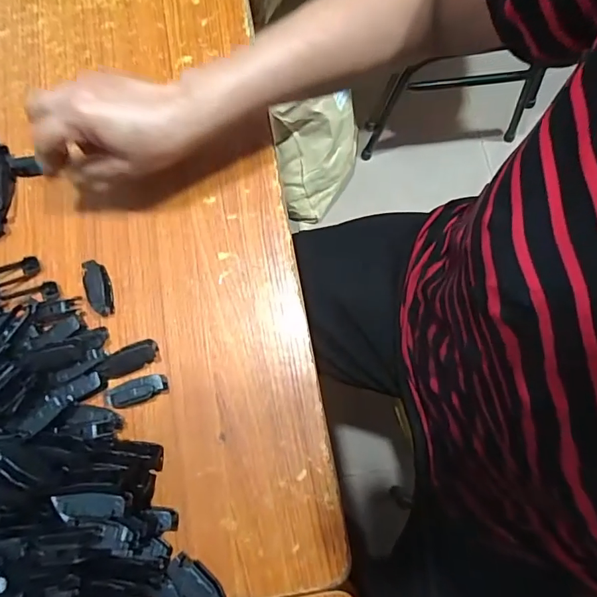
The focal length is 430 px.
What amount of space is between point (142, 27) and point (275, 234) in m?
0.27

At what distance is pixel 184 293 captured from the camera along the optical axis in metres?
0.38

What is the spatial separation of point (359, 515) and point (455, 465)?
0.50m

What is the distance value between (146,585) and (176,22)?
512 millimetres

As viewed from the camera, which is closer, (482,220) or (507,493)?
(482,220)

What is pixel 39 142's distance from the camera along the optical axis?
0.33 metres

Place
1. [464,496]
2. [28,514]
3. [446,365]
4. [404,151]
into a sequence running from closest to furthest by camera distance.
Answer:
[28,514] → [446,365] → [464,496] → [404,151]

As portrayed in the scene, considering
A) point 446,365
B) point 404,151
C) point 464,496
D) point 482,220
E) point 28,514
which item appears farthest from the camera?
point 404,151

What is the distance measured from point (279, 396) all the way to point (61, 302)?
20.7cm

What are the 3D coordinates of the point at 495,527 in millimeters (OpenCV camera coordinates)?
(182, 211, 397)

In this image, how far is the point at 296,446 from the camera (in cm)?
35.1

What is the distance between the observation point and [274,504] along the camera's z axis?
1.113ft

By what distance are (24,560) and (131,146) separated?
298 mm

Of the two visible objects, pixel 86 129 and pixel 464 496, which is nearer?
pixel 86 129

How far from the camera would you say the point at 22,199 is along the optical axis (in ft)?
1.36

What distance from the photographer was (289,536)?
0.33m

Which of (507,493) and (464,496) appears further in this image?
(464,496)

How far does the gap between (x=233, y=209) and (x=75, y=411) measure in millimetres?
218

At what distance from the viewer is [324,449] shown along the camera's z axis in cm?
35.1

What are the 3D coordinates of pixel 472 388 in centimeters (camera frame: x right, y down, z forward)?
(13.7, 7.1, 33.9)

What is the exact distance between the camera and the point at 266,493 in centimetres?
34.1

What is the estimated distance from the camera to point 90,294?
38.0cm

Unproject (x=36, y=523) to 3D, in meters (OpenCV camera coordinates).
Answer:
(-0.182, 0.156, 0.300)
